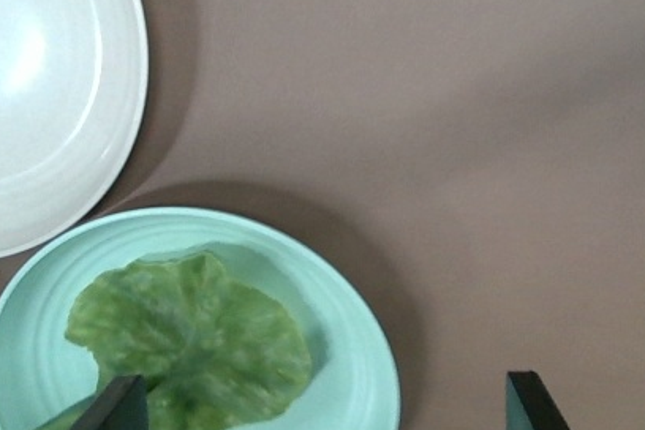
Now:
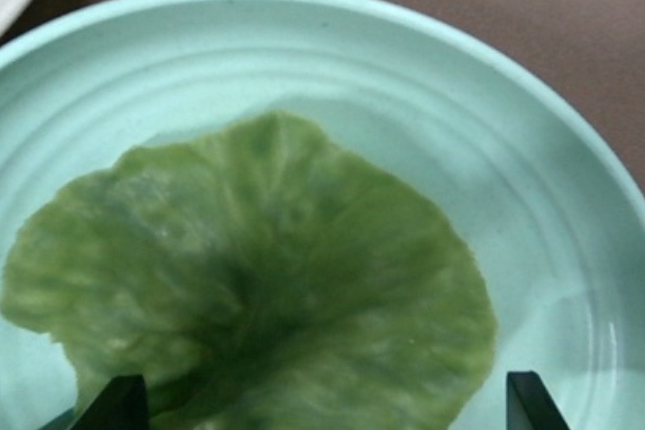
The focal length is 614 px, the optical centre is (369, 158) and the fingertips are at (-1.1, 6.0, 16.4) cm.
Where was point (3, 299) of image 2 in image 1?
[66, 331]
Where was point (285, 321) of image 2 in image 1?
[206, 351]
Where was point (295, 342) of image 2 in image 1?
[211, 361]
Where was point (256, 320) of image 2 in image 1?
[191, 349]
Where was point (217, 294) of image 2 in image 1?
[172, 334]
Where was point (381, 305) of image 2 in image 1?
[250, 345]
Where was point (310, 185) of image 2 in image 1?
[217, 290]
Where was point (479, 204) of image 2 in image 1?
[304, 298]
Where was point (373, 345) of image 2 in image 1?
[250, 366]
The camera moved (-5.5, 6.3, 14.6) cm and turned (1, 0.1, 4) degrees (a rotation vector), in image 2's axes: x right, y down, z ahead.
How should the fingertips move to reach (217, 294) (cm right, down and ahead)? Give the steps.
In image 1: (172, 334)
Lens distortion: small
With the camera's turn undone = (172, 334) rotated by (-1, -0.1, -4) degrees = (183, 359)
Disparity in y = 359 - 294 = 65 px
Pixels from centre = 359 - 158 = 201 px
Depth = (focal length * move down - pixels from centre * move ahead) / disparity = (614 * 6.3 - 201 * 14.6) / 65 = (3868.2 - 2934.6) / 65 = 933.6 / 65 = 14.4 cm
Right of the camera = (x - centre x) * depth / focal length = (217 - 369) * 14.4 / 614 = -3.6 cm
Down from the camera = (y - centre y) * depth / focal length = (294 - 158) * 14.4 / 614 = 3.2 cm
Offset = (right, down, depth) - fingertips = (-3.6, 3.2, 14.4) - (-1.1, 6.0, 16.4) = (-2.5, -2.8, -2.0) cm
Between the fingers? no
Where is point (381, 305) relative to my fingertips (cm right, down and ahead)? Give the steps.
In image 1: (250, 345)
Lens distortion: small
With the camera's turn undone = (250, 345) rotated by (-1, -0.1, -4) degrees = (262, 365)
Disparity in x = 262 - 381 = -119 px
Pixels from centre = 262 - 369 = -107 px
Depth = (focal length * move right - pixels from centre * move ahead) / disparity = (614 * (-5.5) - (-107) * 14.6) / (-119) = (-3377 - (-1562.2)) / (-119) = -1814.8 / (-119) = 15.3 cm
Right of the camera = (x - centre x) * depth / focal length = (381 - 369) * 15.3 / 614 = 0.3 cm
Down from the camera = (y - centre y) * depth / focal length = (305 - 158) * 15.3 / 614 = 3.7 cm
Offset = (right, down, depth) - fingertips = (0.3, 3.7, 15.3) - (-1.1, 6.0, 16.4) = (1.4, -2.3, -1.1) cm
Between the fingers? no
